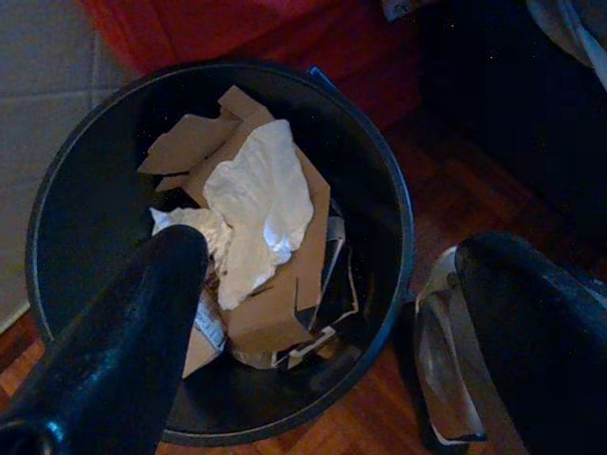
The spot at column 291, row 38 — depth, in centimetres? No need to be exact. 28 centimetres
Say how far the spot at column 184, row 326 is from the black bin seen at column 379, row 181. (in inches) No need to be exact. 8 inches
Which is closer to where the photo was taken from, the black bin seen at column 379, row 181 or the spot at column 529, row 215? The black bin seen at column 379, row 181
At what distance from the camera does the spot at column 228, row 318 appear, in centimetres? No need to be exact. 34 centimetres
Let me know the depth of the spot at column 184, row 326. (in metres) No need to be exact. 0.08 metres
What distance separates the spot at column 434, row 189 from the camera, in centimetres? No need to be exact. 53 centimetres
